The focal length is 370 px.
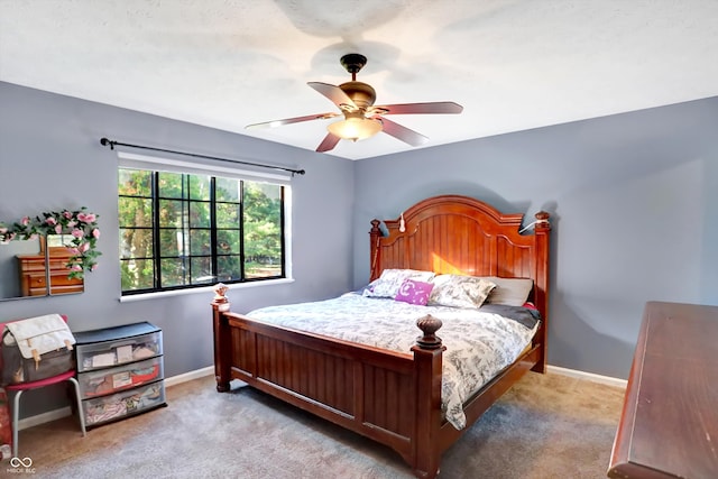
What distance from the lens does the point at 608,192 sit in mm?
3277

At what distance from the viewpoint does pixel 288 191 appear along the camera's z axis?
14.4 ft

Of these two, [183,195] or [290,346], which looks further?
[183,195]

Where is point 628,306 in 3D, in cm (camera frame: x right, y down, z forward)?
(234, 58, 318)

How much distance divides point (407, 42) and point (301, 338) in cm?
197

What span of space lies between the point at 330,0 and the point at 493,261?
9.67 feet

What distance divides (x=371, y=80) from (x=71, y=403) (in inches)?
129

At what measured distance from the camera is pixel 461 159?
4.18 m

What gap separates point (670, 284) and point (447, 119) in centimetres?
231

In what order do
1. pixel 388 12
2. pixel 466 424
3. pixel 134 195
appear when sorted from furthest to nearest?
pixel 134 195 → pixel 466 424 → pixel 388 12

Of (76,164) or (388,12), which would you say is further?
(76,164)

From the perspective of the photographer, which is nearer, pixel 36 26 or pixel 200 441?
pixel 36 26

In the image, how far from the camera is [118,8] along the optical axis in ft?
5.61

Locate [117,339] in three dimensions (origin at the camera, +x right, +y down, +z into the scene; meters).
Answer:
(-1.75, 0.72, 2.66)

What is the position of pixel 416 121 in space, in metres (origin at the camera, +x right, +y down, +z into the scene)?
(0.54, -1.11, 3.46)

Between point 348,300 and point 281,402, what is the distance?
1238 millimetres

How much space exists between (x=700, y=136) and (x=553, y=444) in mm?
2634

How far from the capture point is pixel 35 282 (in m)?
2.62

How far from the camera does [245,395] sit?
307 cm

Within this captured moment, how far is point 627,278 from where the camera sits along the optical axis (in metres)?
3.19

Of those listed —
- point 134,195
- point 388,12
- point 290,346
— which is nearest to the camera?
point 388,12

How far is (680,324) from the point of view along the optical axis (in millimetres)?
1410

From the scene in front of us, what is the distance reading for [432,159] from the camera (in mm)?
4426
